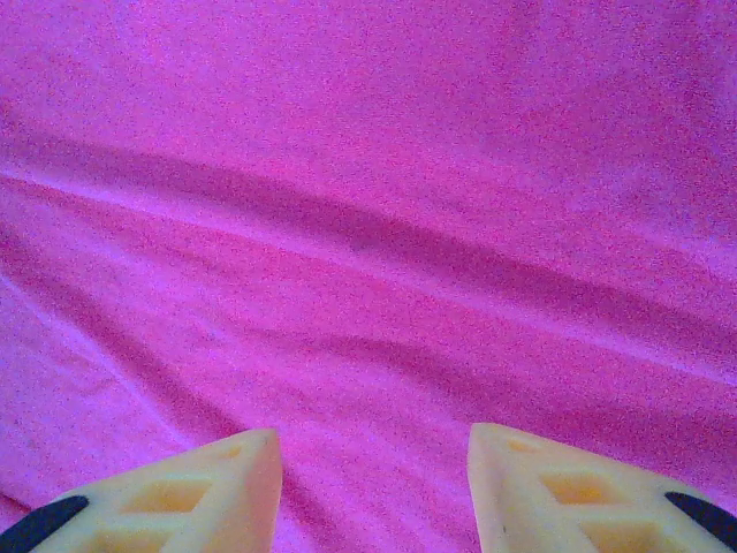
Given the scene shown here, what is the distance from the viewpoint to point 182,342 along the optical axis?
227mm

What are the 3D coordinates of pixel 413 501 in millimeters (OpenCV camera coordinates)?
(18, 93, 185)

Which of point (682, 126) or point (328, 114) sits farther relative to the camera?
point (328, 114)

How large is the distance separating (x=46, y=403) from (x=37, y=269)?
0.09 meters

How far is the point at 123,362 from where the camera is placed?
250 mm

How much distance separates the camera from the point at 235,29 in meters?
0.18

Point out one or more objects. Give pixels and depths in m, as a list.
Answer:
- t-shirt (369, 230): 0.173 m

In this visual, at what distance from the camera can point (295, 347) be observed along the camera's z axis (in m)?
0.20

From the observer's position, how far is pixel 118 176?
0.740 feet

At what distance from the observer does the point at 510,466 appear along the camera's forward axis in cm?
7.1

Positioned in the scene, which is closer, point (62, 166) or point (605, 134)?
point (605, 134)

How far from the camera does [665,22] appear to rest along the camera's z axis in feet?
0.41

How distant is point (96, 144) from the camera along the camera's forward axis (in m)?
0.23

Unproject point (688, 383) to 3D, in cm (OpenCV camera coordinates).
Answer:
(9.8, 3.3, 13.7)

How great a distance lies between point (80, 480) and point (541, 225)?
319 mm

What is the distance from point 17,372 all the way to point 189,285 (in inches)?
7.04

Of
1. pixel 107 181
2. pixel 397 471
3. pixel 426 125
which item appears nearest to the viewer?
pixel 426 125

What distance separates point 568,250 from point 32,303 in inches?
12.01
